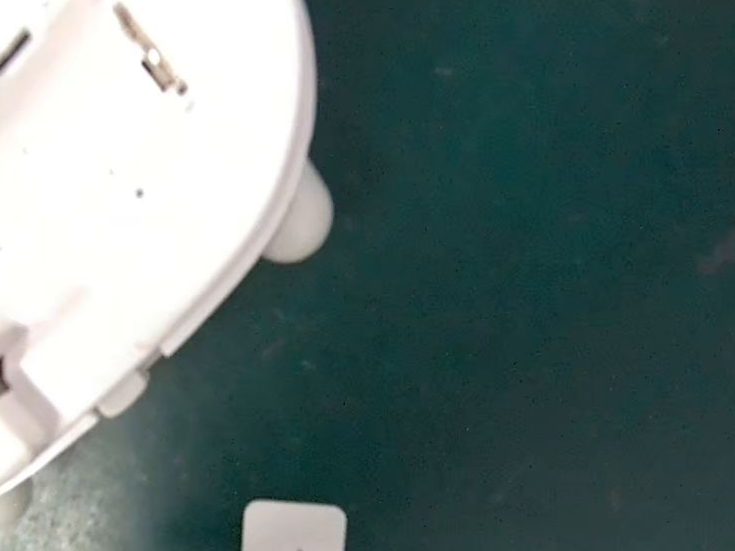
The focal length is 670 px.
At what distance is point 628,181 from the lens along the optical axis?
12.5 centimetres

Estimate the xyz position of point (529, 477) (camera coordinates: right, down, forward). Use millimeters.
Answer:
(26, 33, 125)

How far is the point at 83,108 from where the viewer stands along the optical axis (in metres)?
0.069

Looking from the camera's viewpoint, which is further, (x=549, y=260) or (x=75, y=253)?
(x=549, y=260)

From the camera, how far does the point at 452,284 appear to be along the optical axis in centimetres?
12.0

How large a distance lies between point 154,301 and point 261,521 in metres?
0.050

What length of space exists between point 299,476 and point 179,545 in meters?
0.025

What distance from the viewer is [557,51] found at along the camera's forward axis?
0.121 m

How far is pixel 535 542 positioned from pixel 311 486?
1.56 inches

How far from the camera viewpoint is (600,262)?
0.410 feet

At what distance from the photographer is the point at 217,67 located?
0.072m

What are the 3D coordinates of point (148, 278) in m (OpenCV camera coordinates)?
(-0.024, 0.000, 0.073)

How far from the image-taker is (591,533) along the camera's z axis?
12.9 centimetres

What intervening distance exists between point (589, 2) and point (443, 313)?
0.046m

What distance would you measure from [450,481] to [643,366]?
3.4cm

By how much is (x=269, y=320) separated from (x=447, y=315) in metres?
0.029

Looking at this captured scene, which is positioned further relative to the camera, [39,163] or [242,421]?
[242,421]

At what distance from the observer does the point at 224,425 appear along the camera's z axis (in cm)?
11.3

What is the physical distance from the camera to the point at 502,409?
0.124m

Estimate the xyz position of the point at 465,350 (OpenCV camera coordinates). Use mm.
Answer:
(15, 12, 121)
